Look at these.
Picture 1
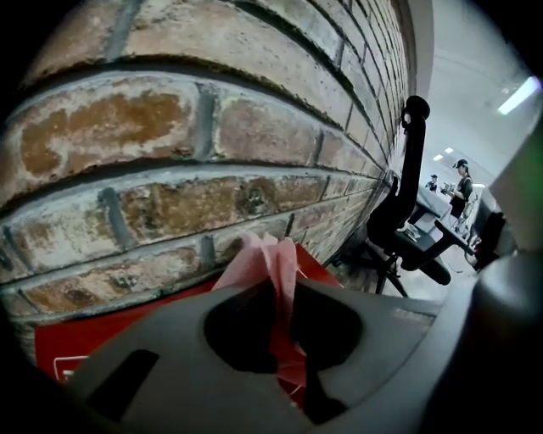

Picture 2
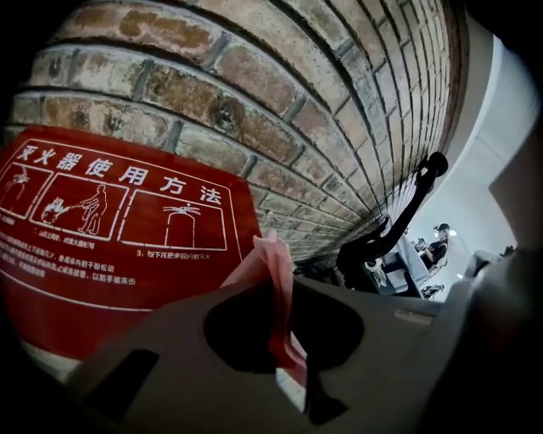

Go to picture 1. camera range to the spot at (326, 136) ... 13.6 cm
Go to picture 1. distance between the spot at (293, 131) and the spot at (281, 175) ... 4.3 cm
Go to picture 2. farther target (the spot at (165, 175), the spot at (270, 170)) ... The spot at (270, 170)
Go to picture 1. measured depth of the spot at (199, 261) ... 11.5 cm
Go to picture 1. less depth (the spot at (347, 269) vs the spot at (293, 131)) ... The spot at (293, 131)
